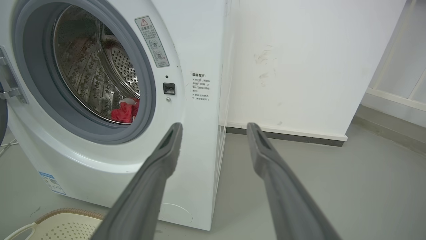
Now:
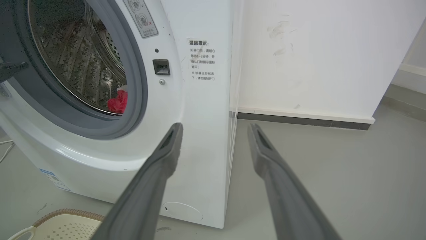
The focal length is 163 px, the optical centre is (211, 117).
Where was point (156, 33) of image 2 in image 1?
[168, 65]
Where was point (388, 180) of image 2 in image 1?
[357, 191]
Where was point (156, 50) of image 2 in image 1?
[166, 76]
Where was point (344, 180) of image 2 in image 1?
[319, 190]
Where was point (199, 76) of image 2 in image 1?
[197, 97]
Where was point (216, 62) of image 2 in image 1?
[210, 89]
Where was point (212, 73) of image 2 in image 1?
[207, 96]
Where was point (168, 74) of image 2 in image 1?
[174, 94]
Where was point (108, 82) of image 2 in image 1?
[110, 94]
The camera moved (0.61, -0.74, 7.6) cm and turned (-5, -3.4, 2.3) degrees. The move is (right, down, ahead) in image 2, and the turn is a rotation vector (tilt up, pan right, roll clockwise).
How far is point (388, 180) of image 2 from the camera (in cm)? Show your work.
Same point in image 1: (357, 191)
Lens distortion: too large to triangulate
Depth by eye ≈ 57.8 cm
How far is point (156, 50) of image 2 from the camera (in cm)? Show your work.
Same point in image 1: (166, 76)
Lens distortion: small
Without the rotation = (166, 76) rotated by (5, 3.4, -2.3) degrees = (173, 63)
Disparity in x = 173 - 156 = 17 px
Pixels from centre = 173 - 211 = -38 px
Depth = (focal length * move right - pixels from centre * move ahead) / disparity = (163 * 0.61 - (-38) * 7.6) / 17 = (99.43 - (-288.8)) / 17 = 388.23 / 17 = 22.8 cm
